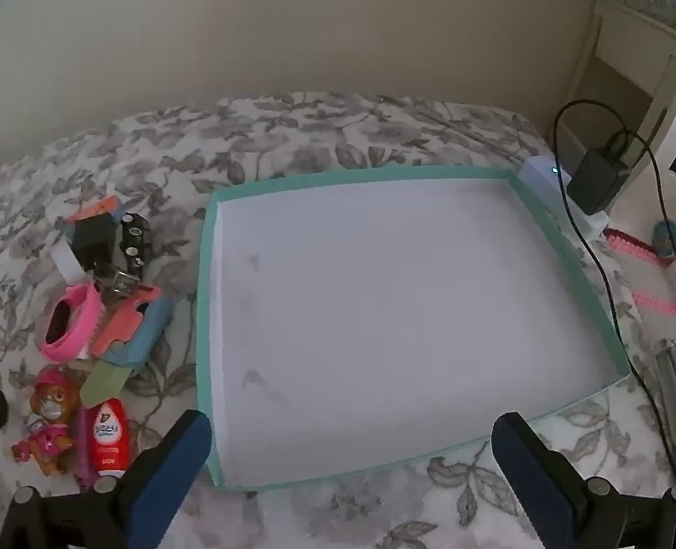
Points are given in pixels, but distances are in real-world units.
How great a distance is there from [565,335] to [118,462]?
1.110ft

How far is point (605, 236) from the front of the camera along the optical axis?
31.1cm

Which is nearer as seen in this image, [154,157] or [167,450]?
[167,450]

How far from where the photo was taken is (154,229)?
0.959ft

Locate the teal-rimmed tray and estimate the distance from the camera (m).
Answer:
(208, 311), 0.211 m

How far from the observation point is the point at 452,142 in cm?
38.7

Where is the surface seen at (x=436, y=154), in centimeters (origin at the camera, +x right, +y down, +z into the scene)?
(11.2, -14.1, 36.4)

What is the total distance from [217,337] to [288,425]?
79 millimetres

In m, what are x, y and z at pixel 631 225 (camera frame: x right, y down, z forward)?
(0.384, -0.081, 0.319)

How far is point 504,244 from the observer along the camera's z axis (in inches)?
11.05

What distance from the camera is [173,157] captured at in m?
0.365

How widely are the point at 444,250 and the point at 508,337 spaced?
0.290 feet

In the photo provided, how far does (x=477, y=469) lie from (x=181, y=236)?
0.300 m

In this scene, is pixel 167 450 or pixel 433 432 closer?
pixel 167 450

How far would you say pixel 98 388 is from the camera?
171 millimetres

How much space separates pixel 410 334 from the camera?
0.226m

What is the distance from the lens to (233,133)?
0.392 meters

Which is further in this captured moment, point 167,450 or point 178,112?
point 178,112
